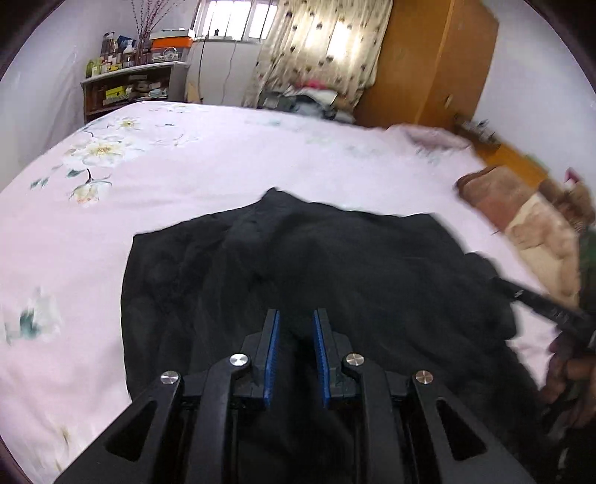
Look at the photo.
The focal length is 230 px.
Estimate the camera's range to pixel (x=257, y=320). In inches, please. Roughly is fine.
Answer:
Depth: 6 inches.
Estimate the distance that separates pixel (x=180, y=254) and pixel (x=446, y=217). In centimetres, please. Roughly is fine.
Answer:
Looks like 56 centimetres.
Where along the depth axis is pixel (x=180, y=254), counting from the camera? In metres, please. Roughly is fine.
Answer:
Close to 0.17 metres.
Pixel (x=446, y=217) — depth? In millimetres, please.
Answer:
Depth: 472 millimetres.
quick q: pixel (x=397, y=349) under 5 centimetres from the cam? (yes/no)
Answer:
No
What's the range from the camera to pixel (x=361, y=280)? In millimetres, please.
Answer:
Looks like 165 millimetres.
